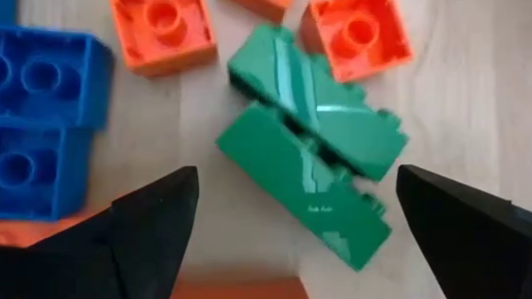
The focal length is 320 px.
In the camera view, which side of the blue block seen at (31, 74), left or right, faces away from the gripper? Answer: Left
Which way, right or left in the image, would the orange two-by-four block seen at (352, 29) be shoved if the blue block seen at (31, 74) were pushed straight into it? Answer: Right
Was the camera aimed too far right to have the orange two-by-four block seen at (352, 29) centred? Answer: No
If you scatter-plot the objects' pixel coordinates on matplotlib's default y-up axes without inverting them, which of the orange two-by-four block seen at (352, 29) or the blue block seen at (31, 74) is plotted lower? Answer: The orange two-by-four block
